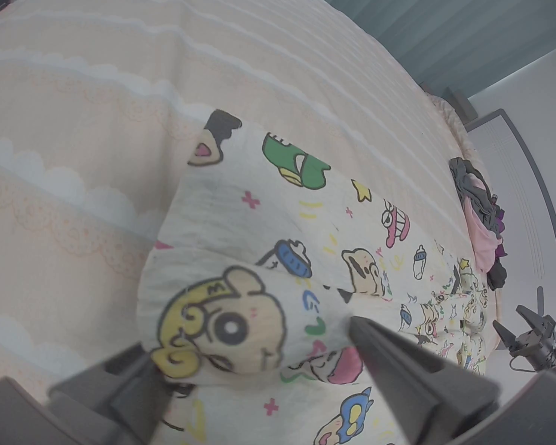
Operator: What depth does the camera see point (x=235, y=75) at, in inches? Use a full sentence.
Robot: Point (x=235, y=75) sits 5.2in from the camera.
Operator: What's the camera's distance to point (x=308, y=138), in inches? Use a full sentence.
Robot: Looking through the camera, point (x=308, y=138) is about 5.9in away.
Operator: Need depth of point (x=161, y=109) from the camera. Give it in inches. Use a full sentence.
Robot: The picture puts point (x=161, y=109) at a depth of 3.7in.
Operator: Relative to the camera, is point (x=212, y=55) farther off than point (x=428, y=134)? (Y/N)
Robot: N
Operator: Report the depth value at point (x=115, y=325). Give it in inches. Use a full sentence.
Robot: The depth of point (x=115, y=325) is 2.3in.
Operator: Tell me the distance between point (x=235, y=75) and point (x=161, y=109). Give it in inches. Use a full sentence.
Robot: The segment joining point (x=235, y=75) and point (x=161, y=109) has a length of 2.9in.
